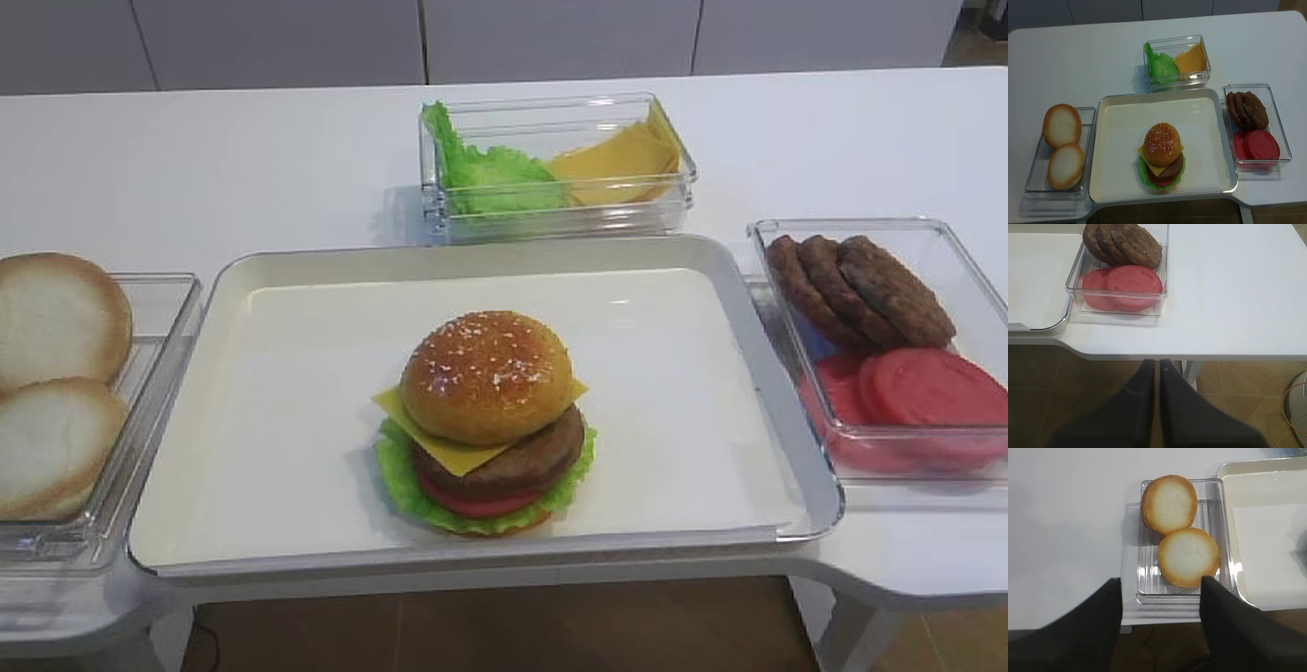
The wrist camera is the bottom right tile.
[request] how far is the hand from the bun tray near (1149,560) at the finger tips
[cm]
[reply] Looks like 26.1 centimeters.
